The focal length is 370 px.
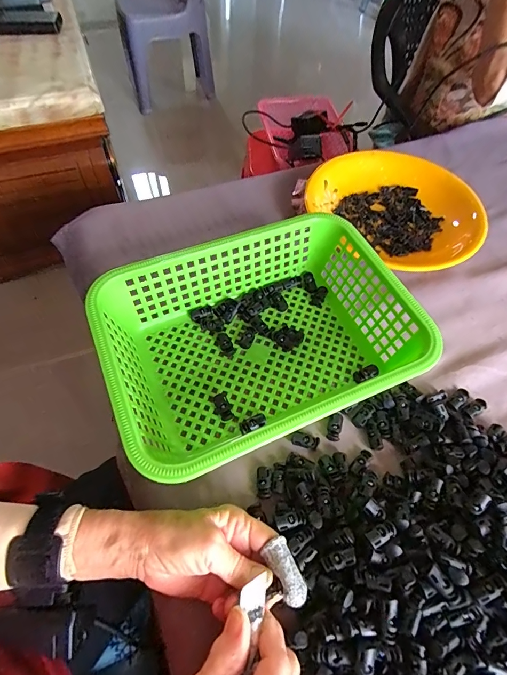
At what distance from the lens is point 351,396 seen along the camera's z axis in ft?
1.012

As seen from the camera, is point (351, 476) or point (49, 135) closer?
point (351, 476)

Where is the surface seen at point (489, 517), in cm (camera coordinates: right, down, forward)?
(19.4, 14.9, 30.2)

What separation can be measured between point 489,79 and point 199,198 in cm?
46.5

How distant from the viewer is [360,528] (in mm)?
303

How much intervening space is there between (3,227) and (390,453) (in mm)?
986

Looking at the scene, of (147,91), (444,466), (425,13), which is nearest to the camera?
(444,466)

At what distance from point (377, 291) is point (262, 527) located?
0.853ft

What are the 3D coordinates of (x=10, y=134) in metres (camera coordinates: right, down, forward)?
(-0.487, -0.407, 0.735)

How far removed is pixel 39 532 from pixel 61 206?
86.2cm

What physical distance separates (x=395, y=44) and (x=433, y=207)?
1.790 feet

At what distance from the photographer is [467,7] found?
633mm

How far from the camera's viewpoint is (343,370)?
409 mm

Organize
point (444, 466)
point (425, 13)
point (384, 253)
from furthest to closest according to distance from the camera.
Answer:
point (425, 13), point (384, 253), point (444, 466)

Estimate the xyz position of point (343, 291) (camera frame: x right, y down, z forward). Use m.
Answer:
(0.108, -0.056, 0.442)

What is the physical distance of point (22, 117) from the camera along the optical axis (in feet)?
2.347

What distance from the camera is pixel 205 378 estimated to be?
0.395 m

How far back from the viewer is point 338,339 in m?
0.429

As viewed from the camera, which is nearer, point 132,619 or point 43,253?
point 132,619

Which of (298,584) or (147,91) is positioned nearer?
(298,584)

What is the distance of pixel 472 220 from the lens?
480 mm

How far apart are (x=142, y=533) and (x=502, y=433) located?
13.88 inches

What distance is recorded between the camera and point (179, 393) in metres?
0.386
